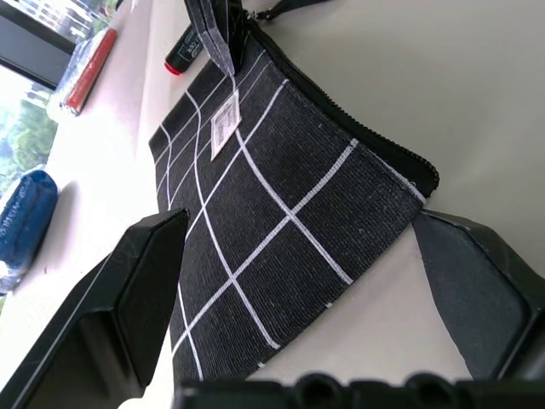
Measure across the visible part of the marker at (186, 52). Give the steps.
Real size ≈ 1.8 cm
Opposite edges: (175, 44), (194, 58)
Size in the image = sqrt((194 - 175)^2 + (58 - 44)^2) = 24 px
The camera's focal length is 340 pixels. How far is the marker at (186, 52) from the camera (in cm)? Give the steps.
Distance = focal length * real size / size in the image = 340 * 1.8 / 24 = 25.5 cm
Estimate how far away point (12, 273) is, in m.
0.431
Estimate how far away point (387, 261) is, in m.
0.105
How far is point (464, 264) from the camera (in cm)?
7.3
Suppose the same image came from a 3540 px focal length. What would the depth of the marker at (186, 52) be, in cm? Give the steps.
Distance = focal length * real size / size in the image = 3540 * 1.8 / 24 = 265.5 cm
